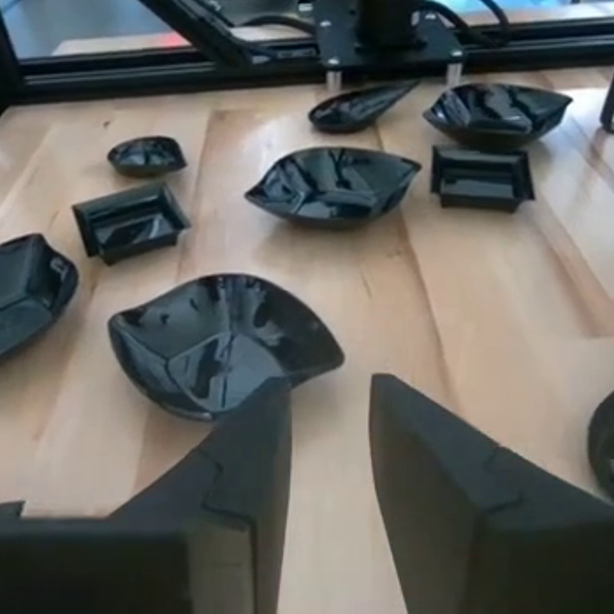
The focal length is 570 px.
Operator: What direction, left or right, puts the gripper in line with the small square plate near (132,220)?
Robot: Easy: left.
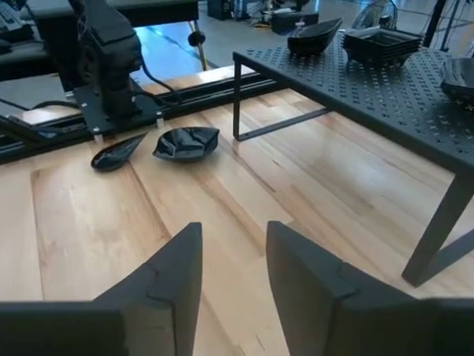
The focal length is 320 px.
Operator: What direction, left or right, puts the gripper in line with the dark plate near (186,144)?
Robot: Easy: left.
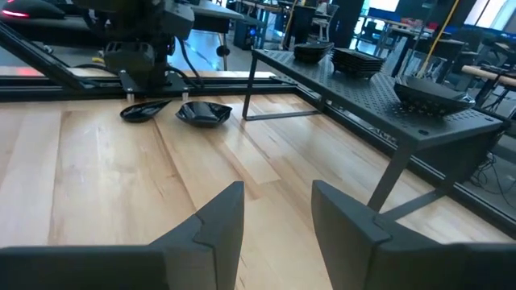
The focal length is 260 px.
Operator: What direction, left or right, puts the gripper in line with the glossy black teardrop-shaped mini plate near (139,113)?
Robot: Easy: left.
